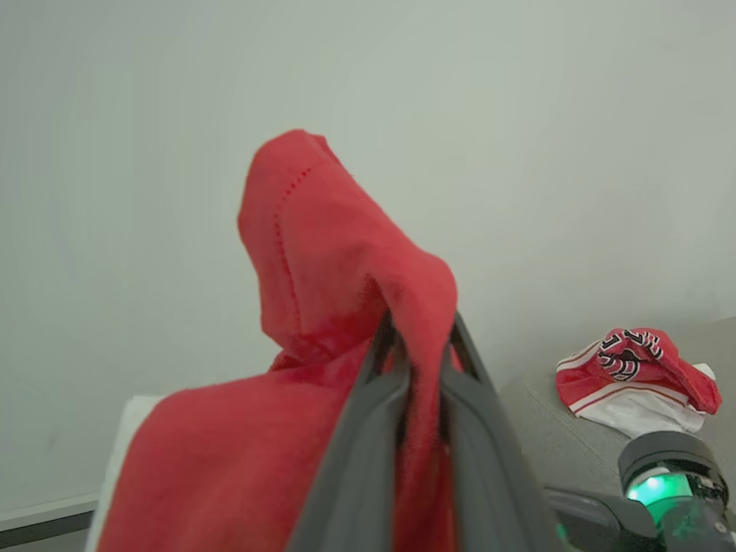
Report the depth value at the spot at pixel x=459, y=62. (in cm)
64.1
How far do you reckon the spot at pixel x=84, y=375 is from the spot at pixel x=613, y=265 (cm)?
106.0
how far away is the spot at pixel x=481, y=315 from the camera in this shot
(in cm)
86.4
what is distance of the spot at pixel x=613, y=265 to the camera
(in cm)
96.7
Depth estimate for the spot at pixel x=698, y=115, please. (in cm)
88.2
